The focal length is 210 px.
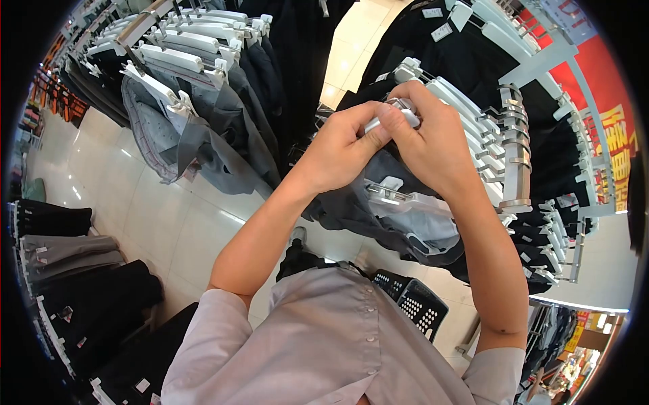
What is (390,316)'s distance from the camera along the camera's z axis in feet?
0.96

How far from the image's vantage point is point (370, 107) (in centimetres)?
19.0

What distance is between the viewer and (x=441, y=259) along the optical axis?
38.7 cm

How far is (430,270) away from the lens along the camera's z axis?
4.773 ft

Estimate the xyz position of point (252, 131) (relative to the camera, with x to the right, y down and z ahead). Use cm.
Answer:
(-14.1, -13.9, 36.6)

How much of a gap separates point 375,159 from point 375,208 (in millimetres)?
206

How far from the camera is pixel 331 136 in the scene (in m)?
0.19

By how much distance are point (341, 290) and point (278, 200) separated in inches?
9.34

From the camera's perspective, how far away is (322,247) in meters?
1.50

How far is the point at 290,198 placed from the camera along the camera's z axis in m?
0.21

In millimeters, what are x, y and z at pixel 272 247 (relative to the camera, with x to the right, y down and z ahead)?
(-65, 54, 242)

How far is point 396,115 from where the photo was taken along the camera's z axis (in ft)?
0.54

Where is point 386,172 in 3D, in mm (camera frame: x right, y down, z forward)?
(69, -35, 226)

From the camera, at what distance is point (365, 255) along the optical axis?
1.40 metres

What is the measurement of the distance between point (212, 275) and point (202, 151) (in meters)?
0.25
